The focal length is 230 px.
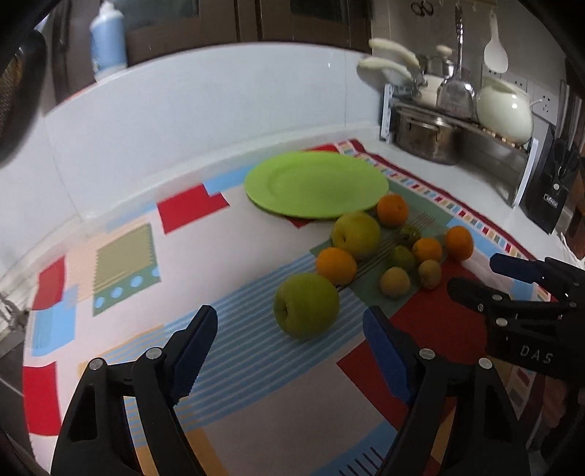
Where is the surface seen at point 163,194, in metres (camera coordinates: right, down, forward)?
(-0.210, -0.090, 0.325)

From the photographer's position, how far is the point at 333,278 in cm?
19.2

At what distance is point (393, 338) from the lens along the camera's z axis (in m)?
0.08

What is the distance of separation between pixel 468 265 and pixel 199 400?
308 mm

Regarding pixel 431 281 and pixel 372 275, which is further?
pixel 372 275

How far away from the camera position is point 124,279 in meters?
0.22

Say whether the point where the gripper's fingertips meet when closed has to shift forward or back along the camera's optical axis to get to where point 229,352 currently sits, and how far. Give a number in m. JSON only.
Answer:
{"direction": "forward", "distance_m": 0.032}

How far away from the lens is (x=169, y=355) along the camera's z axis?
0.226 feet

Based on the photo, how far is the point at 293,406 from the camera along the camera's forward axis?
129 millimetres

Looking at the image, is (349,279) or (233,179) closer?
(349,279)

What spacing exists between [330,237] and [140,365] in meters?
0.23

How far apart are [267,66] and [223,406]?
47.1cm

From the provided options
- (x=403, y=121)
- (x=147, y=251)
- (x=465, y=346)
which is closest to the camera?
(x=465, y=346)

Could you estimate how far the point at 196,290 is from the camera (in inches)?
8.24

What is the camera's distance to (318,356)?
15.7cm

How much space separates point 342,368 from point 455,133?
549 mm

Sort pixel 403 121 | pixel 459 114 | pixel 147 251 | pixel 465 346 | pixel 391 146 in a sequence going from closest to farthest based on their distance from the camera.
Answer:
pixel 465 346 → pixel 147 251 → pixel 459 114 → pixel 403 121 → pixel 391 146

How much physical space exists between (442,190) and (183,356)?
0.45 meters

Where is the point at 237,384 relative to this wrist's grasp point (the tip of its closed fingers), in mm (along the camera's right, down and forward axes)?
(-39, 66, 12)

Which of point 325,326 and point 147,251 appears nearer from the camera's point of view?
point 325,326

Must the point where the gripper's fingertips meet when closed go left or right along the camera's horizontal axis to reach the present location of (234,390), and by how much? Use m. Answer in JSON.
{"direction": "left", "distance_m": 0.041}

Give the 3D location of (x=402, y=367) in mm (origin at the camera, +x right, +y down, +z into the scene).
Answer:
(40, 42, 64)

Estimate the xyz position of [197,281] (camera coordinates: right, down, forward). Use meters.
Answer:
(-0.097, 0.034, 0.219)

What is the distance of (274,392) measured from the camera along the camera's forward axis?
137 mm

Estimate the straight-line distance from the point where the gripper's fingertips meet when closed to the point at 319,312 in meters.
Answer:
0.03

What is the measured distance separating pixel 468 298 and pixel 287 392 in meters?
0.14

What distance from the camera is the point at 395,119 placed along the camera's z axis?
0.48 m
